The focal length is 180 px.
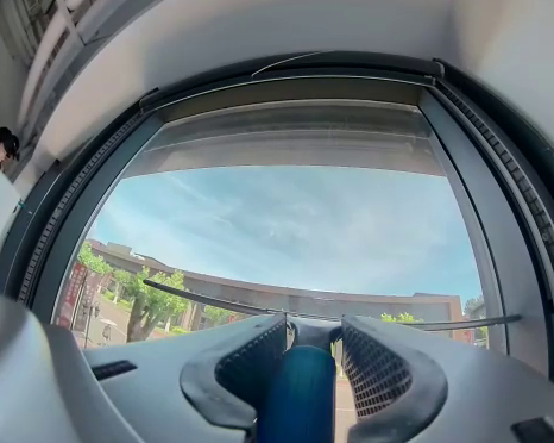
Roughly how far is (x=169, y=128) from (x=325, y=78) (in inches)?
19.65

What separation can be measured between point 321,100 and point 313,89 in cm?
3.4

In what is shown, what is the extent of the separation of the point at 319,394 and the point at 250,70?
48.2cm

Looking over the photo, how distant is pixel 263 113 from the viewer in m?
0.437

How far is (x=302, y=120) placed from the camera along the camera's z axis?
41.8 centimetres

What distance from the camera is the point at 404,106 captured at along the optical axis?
0.307m

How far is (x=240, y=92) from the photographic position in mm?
392

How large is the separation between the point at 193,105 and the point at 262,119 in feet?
0.676

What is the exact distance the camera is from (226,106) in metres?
0.441

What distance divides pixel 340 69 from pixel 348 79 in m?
0.040

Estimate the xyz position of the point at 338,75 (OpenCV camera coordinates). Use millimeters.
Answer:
(100, -270, 266)

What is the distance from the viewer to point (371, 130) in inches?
14.43

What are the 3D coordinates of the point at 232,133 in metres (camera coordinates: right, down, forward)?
(-0.127, -0.237, 0.473)

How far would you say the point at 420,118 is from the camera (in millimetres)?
294

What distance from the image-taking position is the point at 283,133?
42.3 centimetres

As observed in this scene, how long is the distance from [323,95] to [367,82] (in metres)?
0.102

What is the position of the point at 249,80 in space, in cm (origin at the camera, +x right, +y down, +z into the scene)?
(-6.8, -28.6, 32.2)

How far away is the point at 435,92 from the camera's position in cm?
21.3
